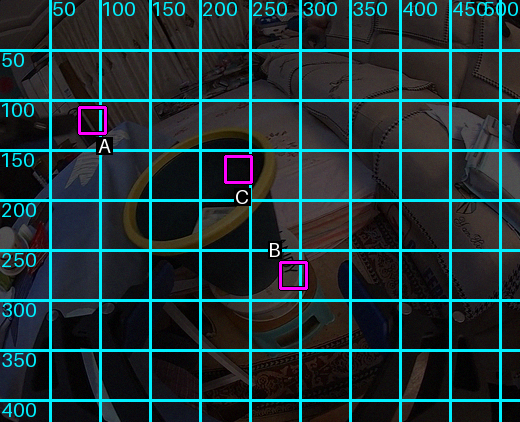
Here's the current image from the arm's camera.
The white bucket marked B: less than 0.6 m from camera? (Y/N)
Y
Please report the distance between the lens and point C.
0.38 m
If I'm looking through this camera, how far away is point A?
1.93 m
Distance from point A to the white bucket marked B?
2.89 m
